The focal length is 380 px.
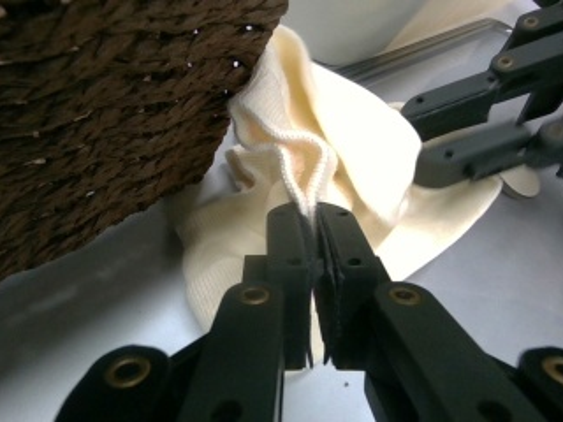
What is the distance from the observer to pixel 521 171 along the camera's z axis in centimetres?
23.2

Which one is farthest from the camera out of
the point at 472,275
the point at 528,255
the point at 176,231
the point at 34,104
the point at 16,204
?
the point at 528,255

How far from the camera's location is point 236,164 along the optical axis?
0.142 m

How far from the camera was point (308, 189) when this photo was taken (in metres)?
0.103

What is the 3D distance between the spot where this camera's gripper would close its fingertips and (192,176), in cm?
5.0

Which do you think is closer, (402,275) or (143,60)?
(143,60)

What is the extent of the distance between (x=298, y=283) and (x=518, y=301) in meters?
0.168

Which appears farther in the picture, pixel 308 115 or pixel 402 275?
pixel 402 275

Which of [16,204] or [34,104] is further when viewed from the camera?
[16,204]

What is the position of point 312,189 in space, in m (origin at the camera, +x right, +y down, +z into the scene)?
(0.008, -0.006, 0.102)

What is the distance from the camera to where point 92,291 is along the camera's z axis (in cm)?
12.0

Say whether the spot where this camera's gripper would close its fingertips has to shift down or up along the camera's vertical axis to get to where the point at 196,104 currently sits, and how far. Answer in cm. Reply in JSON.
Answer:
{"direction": "up", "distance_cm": 3.6}

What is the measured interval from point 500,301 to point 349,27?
15.3 cm

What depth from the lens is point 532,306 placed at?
0.643 feet

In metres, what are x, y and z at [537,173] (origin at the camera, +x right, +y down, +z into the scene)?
(0.165, -0.024, 0.248)

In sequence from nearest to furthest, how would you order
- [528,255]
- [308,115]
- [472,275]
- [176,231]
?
[308,115]
[176,231]
[472,275]
[528,255]

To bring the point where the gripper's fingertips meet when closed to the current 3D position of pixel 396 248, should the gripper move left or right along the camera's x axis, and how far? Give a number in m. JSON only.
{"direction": "right", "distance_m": 0.041}

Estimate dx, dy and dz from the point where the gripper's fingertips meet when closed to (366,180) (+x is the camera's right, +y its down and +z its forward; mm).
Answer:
(19, -17, 2)

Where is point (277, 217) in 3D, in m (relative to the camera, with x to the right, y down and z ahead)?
(-0.001, 0.002, 0.095)

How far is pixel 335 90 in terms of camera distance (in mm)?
117

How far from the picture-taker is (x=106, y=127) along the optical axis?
0.285 feet

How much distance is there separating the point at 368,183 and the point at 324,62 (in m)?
0.118

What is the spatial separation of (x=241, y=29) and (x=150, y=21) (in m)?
0.029

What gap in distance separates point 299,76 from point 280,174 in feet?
0.092

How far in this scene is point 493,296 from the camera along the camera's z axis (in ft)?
0.617

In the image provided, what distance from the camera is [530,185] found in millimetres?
230
